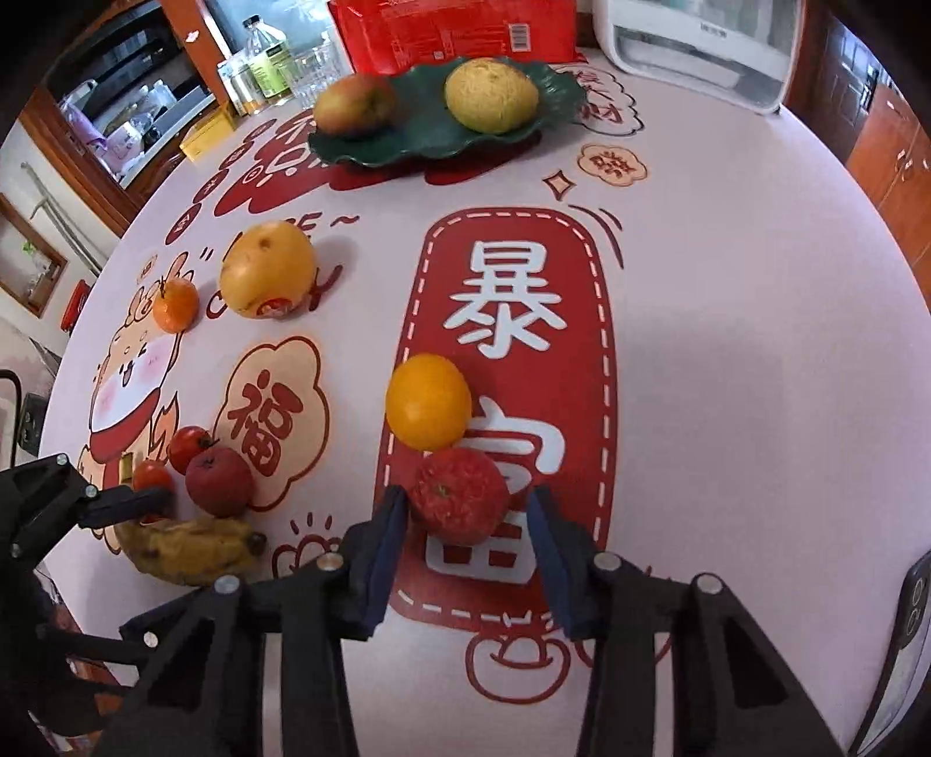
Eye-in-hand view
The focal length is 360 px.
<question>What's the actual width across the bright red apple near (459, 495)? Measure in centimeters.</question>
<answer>3.1</answer>
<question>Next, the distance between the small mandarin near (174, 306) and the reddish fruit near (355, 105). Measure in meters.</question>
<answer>0.200</answer>
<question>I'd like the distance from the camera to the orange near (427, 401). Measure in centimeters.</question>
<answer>11.9</answer>
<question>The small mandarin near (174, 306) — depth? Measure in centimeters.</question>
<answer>17.4</answer>
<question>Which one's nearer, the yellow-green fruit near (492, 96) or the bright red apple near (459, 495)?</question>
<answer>bright red apple</answer>
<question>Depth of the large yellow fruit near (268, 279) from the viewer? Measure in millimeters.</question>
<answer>144</answer>
